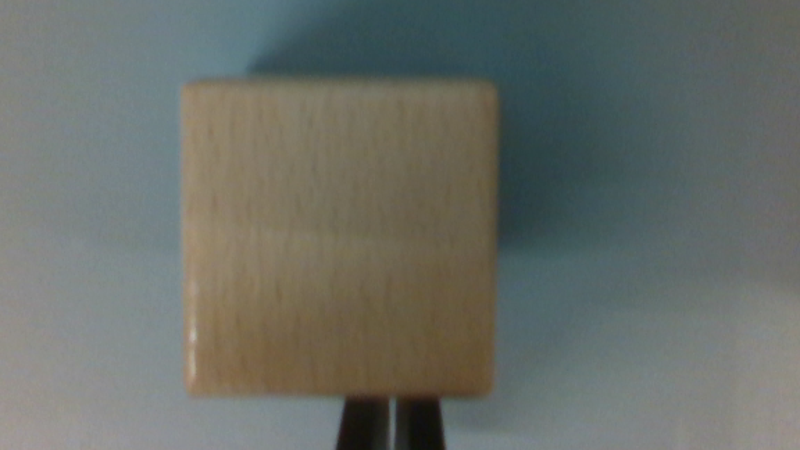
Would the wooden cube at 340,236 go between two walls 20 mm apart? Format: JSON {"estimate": false}
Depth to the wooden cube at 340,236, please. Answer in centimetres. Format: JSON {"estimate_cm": 11.7}
